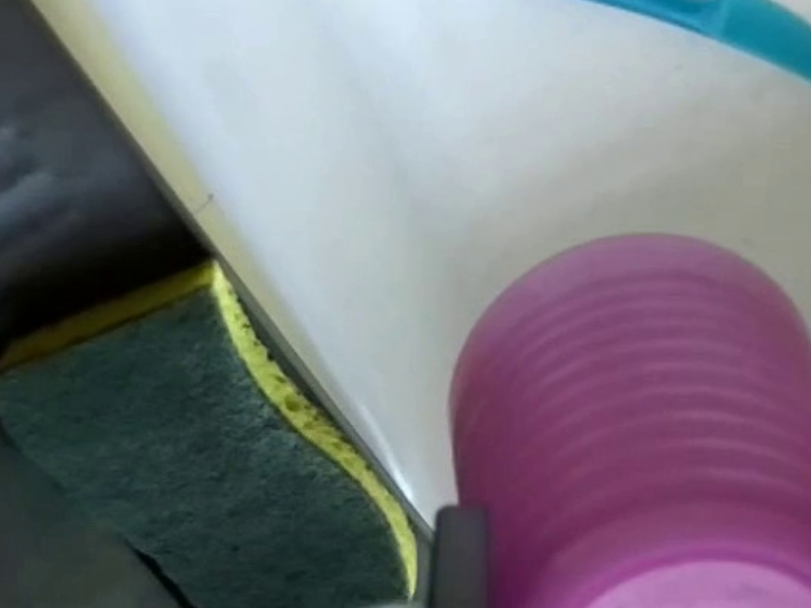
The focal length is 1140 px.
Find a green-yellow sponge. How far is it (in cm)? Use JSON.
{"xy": [203, 461], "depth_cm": 30.8}
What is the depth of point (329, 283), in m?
0.40
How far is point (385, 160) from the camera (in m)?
0.49
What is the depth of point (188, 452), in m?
0.31
